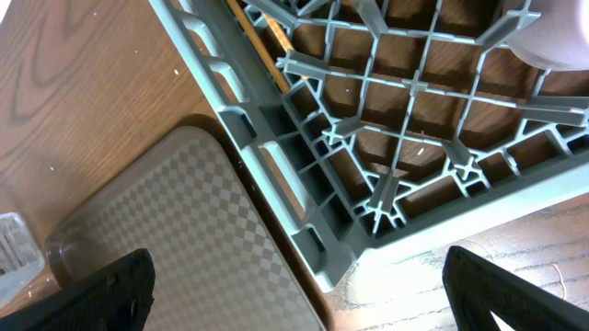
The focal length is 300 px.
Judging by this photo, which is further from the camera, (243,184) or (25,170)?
(25,170)

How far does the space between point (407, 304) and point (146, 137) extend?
0.344m

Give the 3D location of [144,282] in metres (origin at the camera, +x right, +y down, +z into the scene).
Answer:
(-0.045, 0.036, 0.091)

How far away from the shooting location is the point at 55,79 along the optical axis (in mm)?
411

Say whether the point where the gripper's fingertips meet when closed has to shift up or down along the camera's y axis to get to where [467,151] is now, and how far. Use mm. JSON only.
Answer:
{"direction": "up", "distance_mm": 44}

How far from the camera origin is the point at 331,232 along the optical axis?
0.228 m

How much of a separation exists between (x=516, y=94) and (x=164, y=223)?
0.387 metres

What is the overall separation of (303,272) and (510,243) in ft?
0.626

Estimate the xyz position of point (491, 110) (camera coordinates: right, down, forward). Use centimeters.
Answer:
(15.1, -4.1, 22.4)

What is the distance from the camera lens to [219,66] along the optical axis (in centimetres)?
22.6

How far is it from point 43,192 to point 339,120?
1.621 feet

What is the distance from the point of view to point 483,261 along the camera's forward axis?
0.078 metres

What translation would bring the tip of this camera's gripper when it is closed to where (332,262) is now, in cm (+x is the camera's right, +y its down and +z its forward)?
(2.8, 3.3, 11.1)

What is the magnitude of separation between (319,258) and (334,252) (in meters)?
0.015

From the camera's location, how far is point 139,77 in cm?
35.2

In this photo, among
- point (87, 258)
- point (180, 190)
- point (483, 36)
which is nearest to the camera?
point (483, 36)

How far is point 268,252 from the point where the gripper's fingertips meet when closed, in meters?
0.241

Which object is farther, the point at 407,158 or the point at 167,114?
the point at 167,114

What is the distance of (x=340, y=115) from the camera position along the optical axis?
269 mm

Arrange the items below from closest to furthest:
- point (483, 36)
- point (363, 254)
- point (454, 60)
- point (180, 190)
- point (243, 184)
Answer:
point (483, 36) < point (454, 60) < point (363, 254) < point (243, 184) < point (180, 190)

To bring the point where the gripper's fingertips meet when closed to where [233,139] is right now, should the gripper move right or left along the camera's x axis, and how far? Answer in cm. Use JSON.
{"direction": "left", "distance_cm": 3.9}

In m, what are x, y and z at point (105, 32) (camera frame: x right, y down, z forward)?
(-0.226, -0.160, 0.359)

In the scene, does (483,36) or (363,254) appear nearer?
(483,36)

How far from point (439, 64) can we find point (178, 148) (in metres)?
0.278

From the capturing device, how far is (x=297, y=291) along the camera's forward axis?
322mm

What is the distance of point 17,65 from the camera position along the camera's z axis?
1.430 ft

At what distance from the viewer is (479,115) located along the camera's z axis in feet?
0.746
